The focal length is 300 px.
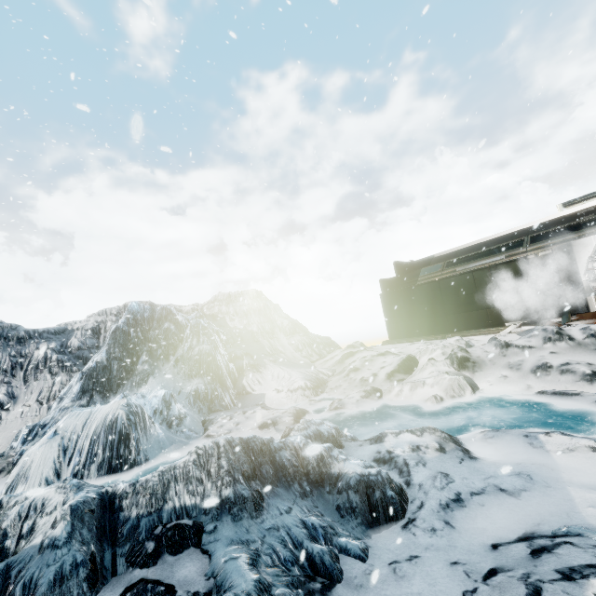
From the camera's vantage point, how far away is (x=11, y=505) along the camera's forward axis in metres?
3.12

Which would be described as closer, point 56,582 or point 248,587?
point 248,587

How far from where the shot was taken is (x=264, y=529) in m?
2.92

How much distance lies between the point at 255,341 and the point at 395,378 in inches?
322

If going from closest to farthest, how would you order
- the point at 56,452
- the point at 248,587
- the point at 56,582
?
1. the point at 248,587
2. the point at 56,582
3. the point at 56,452

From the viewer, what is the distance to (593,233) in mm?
10664

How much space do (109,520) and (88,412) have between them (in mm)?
6161

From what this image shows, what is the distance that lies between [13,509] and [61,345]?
14.0m

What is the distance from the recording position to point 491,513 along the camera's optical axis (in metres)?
3.25

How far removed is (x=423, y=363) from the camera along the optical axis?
33.2ft

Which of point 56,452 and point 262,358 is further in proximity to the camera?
point 262,358

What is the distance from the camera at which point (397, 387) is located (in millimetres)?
8625

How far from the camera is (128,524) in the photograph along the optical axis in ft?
9.35

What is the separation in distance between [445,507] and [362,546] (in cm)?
114

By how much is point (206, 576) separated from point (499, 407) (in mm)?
7283

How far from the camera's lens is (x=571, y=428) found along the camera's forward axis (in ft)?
17.6

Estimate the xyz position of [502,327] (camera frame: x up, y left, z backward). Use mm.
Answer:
(-1224, -8531, -12438)

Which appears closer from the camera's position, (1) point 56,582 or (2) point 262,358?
(1) point 56,582

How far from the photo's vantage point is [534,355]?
8.09 metres

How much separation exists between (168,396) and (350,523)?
762 centimetres

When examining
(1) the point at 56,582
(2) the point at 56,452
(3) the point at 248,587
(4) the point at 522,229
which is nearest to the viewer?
(3) the point at 248,587

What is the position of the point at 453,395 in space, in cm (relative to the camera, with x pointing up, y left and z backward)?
(-248, -398, -761)

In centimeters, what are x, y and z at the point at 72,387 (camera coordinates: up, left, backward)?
(-334, 840, -1108)
